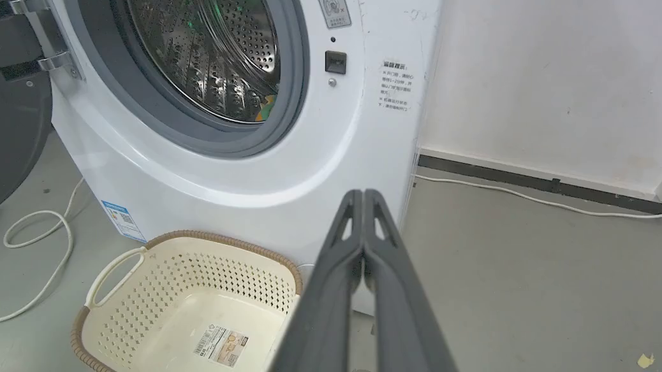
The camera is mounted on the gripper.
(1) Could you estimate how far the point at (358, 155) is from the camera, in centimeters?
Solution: Approximately 36.0 cm
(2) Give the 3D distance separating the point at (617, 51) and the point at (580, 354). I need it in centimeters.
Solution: Approximately 63.6 cm
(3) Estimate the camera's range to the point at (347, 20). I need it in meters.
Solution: Approximately 0.292 m
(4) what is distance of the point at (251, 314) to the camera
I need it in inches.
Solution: Approximately 24.0 in
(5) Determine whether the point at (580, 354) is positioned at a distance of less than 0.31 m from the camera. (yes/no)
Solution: No
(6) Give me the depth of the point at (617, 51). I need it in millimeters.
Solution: Approximately 609 mm
